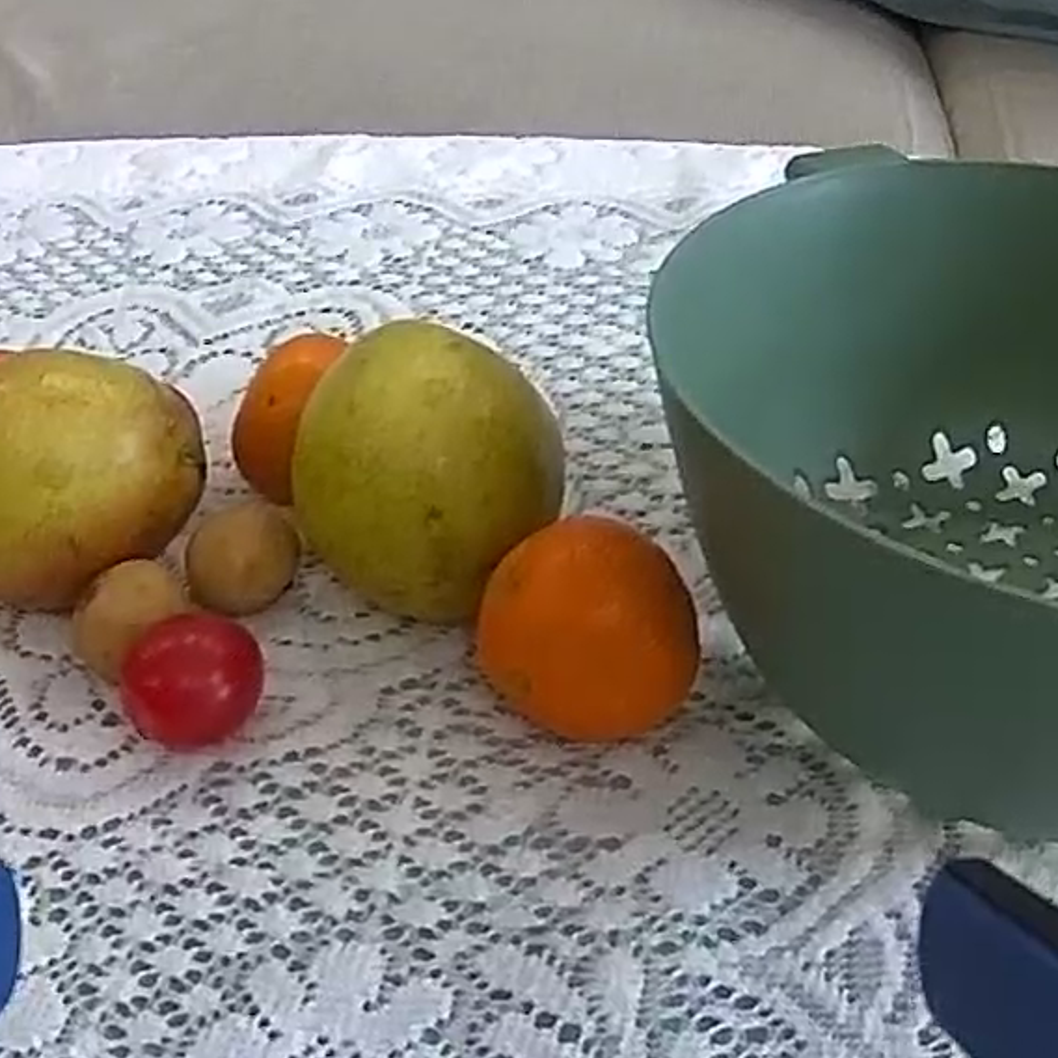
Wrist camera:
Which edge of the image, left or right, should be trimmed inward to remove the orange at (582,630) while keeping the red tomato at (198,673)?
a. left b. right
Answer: b
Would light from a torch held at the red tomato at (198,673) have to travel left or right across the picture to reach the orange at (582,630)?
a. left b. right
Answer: b
